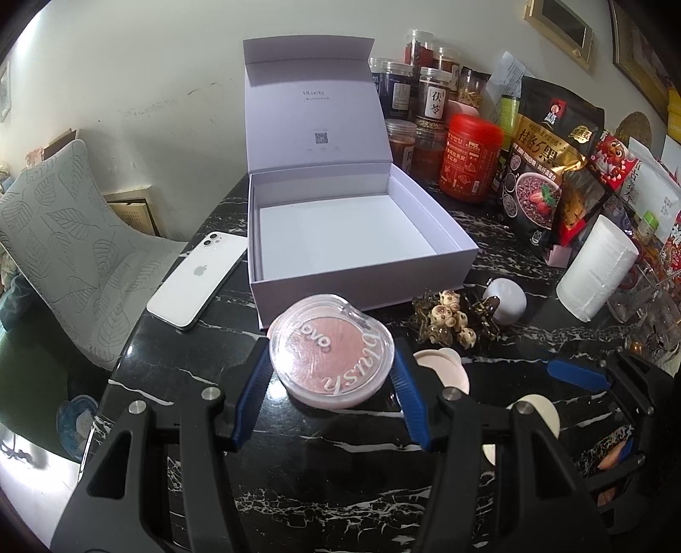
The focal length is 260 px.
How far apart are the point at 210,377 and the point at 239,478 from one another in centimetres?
9.1

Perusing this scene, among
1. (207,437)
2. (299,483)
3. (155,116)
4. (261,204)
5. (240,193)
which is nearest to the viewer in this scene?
(207,437)

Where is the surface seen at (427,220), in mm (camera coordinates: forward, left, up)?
(324, -124, 69)

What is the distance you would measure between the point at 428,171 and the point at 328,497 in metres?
0.50

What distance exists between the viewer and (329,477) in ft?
0.47

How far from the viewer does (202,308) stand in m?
0.24

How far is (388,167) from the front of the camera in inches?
15.39

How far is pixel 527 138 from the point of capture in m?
0.32

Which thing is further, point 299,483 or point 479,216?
point 479,216

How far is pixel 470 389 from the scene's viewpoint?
7.50 inches

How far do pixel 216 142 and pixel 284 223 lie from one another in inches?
17.52

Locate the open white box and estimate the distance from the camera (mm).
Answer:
[362,277], 219 mm

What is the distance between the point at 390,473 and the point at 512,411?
0.430ft

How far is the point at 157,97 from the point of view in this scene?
484 mm

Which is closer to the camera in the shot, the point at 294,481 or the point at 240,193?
the point at 294,481

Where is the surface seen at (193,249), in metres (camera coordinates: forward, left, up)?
(0.315, 0.186, 0.031)

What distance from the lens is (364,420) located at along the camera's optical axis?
0.18m

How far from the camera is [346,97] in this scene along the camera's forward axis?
36.4 centimetres
